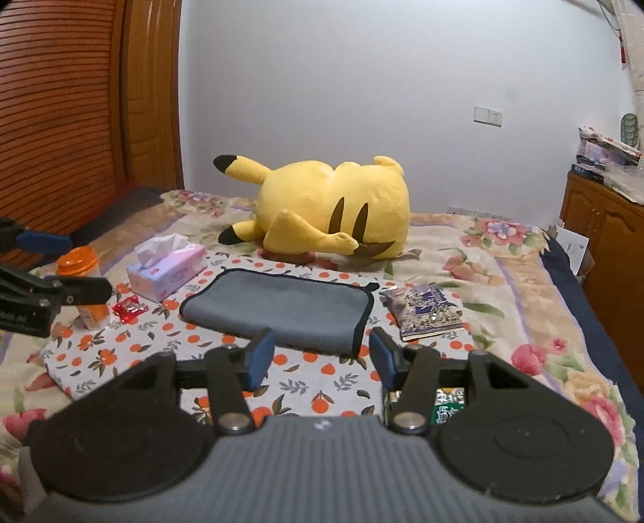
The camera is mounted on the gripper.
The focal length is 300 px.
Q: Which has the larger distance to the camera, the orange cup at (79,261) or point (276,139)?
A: point (276,139)
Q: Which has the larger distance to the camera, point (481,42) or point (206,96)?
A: point (206,96)
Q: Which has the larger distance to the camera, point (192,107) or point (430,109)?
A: point (192,107)
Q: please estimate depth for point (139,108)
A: 5 ft
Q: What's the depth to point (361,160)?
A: 5 ft
